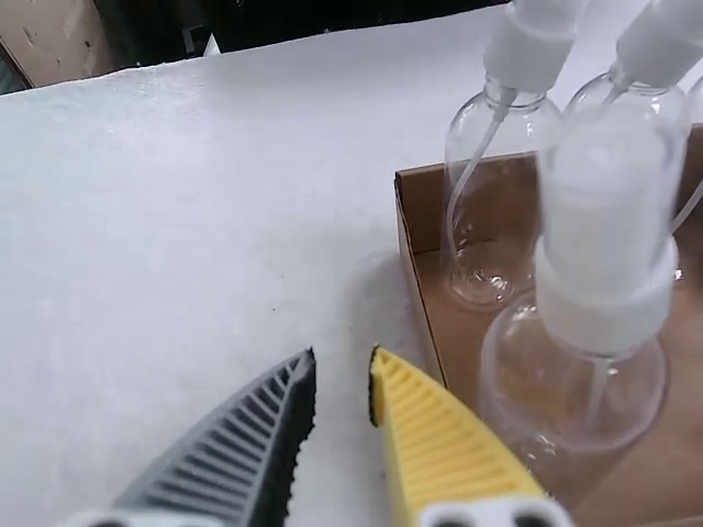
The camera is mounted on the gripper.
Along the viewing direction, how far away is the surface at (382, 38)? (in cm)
39.9 centimeters
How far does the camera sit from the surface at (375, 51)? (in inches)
15.3 inches
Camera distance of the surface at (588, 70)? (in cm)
34.4 centimeters
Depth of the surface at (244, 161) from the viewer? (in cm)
31.7 centimeters
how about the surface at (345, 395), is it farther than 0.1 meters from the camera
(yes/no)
yes
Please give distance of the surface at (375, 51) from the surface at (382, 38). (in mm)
18 millimeters
